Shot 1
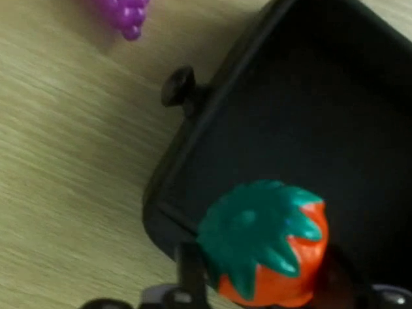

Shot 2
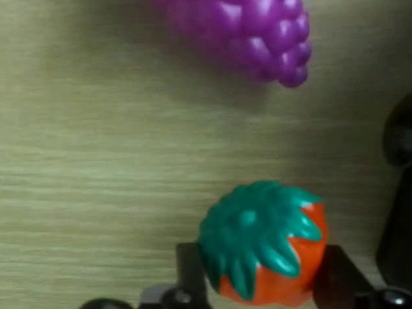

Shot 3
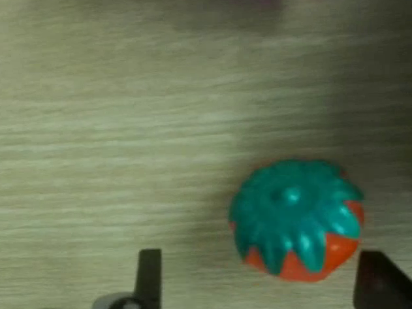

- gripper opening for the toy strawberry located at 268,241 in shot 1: 0.04 m
